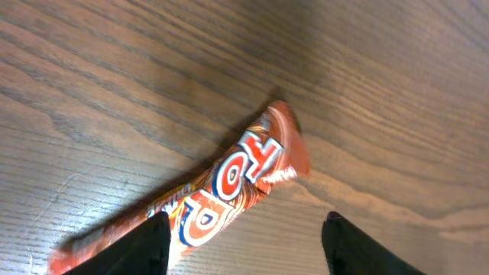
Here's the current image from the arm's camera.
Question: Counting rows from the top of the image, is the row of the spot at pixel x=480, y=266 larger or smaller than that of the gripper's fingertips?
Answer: larger

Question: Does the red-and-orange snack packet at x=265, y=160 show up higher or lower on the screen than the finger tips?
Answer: higher

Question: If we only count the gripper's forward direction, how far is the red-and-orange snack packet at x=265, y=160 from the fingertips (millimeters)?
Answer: 72

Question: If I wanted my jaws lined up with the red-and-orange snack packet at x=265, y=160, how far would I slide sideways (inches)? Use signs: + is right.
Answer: 0.5

